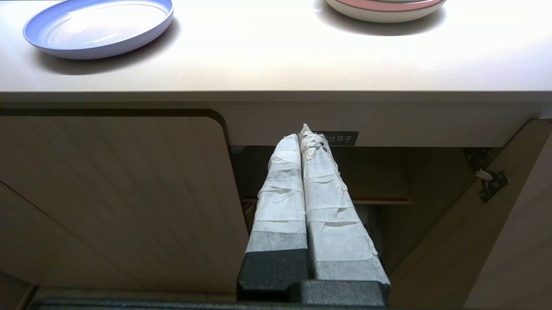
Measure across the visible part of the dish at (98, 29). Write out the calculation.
True size ≈ 17.9 cm
Endpoints: (23, 29), (165, 29)
Size in pixels = 165 - 23 = 142 px
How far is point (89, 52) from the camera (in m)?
0.335
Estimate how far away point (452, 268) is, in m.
0.531
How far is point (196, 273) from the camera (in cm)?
86.9
